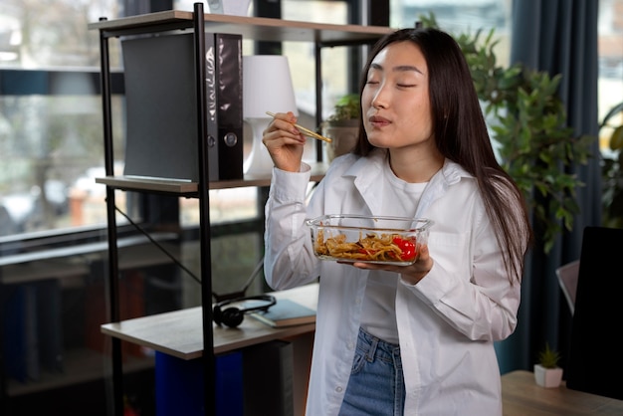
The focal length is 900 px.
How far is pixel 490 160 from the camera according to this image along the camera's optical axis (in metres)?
1.70

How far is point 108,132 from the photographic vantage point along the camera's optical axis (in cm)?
219

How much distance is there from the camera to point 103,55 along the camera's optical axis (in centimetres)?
215

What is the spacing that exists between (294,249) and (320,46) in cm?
103

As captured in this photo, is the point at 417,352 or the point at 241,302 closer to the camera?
the point at 417,352

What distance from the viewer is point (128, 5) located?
2717mm

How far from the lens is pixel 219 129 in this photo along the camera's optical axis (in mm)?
1986

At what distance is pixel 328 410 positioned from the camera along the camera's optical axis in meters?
1.67

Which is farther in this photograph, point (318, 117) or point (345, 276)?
point (318, 117)

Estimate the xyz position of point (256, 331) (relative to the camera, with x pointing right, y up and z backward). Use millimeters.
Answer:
(-132, -297, -2150)

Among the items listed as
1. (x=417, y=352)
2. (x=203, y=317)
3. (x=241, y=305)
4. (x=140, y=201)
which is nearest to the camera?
(x=417, y=352)

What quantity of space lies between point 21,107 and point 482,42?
192 cm

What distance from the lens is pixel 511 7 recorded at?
375 cm

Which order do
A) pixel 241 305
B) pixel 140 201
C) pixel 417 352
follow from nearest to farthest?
pixel 417 352 → pixel 241 305 → pixel 140 201

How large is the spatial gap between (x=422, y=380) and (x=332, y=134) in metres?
0.87

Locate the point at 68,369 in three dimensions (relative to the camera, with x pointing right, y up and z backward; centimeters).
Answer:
(-72, -48, -268)

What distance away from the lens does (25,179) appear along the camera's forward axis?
2.55m

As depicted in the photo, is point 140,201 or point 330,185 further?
point 140,201

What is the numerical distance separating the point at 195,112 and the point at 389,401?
2.44 feet

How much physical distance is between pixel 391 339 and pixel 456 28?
219cm

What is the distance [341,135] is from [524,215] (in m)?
0.73

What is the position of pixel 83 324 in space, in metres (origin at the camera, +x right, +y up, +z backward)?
(-0.68, -0.35, -2.69)

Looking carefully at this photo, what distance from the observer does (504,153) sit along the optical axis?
10.5 feet
